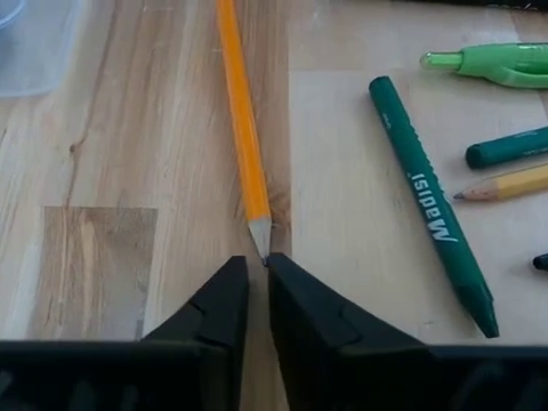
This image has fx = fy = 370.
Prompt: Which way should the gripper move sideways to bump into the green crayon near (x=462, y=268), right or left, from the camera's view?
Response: right

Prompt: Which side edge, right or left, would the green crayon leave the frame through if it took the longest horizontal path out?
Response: left

